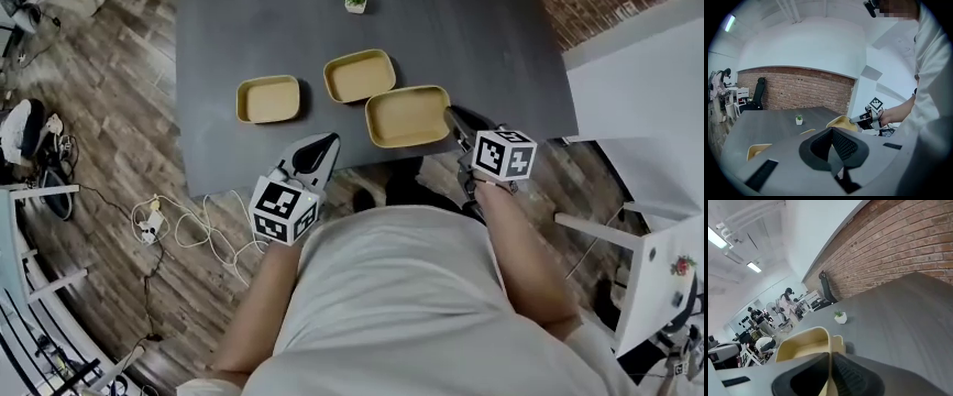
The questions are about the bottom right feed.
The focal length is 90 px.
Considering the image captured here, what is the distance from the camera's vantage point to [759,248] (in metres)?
2.531

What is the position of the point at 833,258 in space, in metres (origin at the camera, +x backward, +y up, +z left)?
(-1.467, 0.669, -0.054)

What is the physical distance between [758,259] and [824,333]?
4.495 m

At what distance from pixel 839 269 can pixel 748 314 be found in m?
5.425

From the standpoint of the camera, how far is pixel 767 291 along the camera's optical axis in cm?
428.1

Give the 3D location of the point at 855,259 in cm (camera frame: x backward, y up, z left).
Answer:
(-110.3, 49.8, -31.4)

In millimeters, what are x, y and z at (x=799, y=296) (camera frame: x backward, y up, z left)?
(-4877, 104, 1714)

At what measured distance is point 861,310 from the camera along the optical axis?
503 millimetres

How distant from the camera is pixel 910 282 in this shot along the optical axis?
47.5 cm

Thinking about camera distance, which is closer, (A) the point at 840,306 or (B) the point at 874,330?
(B) the point at 874,330

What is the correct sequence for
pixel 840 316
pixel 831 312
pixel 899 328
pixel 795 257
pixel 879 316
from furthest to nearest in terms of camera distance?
pixel 795 257, pixel 831 312, pixel 840 316, pixel 879 316, pixel 899 328

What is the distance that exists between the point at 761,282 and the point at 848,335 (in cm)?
542.3

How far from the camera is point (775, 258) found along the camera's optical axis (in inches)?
159.45

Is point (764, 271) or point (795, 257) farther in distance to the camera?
point (764, 271)

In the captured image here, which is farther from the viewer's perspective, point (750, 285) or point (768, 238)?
point (750, 285)

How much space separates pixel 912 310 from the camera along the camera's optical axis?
28.6 centimetres

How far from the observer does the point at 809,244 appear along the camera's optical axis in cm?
153.1

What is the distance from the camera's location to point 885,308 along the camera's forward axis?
40.2cm

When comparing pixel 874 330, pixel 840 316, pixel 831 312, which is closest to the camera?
pixel 874 330

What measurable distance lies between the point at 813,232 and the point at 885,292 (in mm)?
1347

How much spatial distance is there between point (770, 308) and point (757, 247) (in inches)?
115.02

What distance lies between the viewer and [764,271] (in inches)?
163.45

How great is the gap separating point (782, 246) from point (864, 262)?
387.8cm
